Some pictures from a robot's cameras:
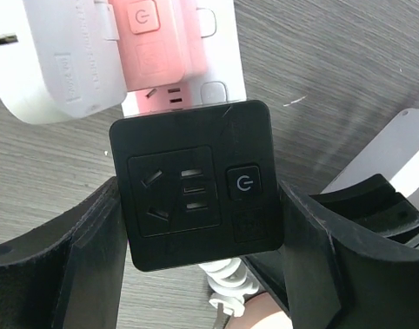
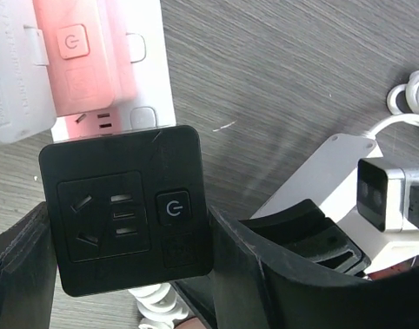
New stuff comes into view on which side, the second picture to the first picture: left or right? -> left
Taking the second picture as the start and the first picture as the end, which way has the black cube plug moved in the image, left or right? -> right
